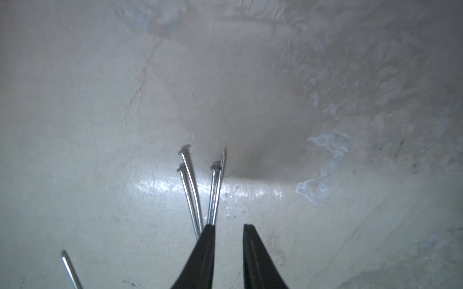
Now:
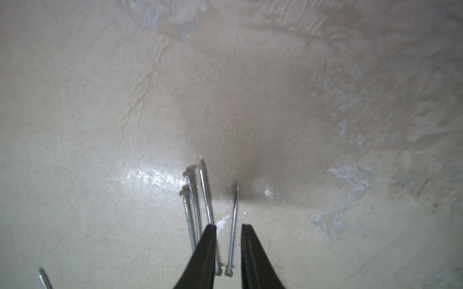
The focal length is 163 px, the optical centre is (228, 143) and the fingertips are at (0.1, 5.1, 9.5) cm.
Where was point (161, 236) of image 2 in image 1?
[165, 213]
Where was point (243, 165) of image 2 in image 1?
[230, 141]
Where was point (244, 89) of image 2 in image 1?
[224, 73]
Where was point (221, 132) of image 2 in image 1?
[208, 113]
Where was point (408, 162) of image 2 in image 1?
[381, 126]
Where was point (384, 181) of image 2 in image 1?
[362, 145]
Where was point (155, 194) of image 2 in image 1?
[157, 173]
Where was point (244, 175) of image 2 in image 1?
[233, 150]
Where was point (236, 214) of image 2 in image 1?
[229, 187]
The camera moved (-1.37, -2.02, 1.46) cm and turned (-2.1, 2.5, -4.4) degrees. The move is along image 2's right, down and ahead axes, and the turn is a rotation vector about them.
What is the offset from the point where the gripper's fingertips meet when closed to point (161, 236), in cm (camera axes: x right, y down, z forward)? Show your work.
Same point in image 1: (165, 213)
Lens distortion: small
Without the rotation = (165, 213) rotated by (2.1, -2.5, 4.4) degrees = (153, 202)
Disparity in y = 202 - 236 = -34 px
Pixels from centre = 202 - 143 = 59 px
Depth = (focal length * move down - pixels from centre * move ahead) / disparity = (163 * (-2.02) - 59 * 1.46) / (-34) = (-329.26 - 86.14) / (-34) = -415.4 / (-34) = 12.2 cm
Right of the camera ~ -5.0 cm
Down from the camera ~ 6.6 cm
Offset = (right, down, depth) - fingertips = (-5.0, 6.6, 12.2) - (0.1, 5.1, 9.5) = (-5.1, 1.5, 2.7) cm
Is that point where the fingertips would close? no
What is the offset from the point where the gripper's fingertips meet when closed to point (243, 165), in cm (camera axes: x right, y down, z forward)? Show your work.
Same point in image 1: (230, 141)
Lens distortion: small
Without the rotation = (230, 141) rotated by (2.1, -2.5, 4.4) degrees = (223, 135)
Disparity in y = 135 - 165 = -30 px
Pixels from centre = 135 - 143 = -8 px
Depth = (focal length * move down - pixels from centre * move ahead) / disparity = (163 * (-2.02) - (-8) * 1.46) / (-30) = (-329.26 - (-11.68)) / (-30) = -317.58 / (-30) = 10.6 cm
Right of the camera = (x - centre x) * depth / focal length = (243 - 228) * 10.6 / 163 = 1.0 cm
Down from the camera = (y - centre y) * depth / focal length = (165 - 143) * 10.6 / 163 = 1.4 cm
Offset = (right, down, depth) - fingertips = (1.0, 1.4, 10.6) - (0.1, 5.1, 9.5) = (0.9, -3.7, 1.1) cm
Is that point where the fingertips would close? no
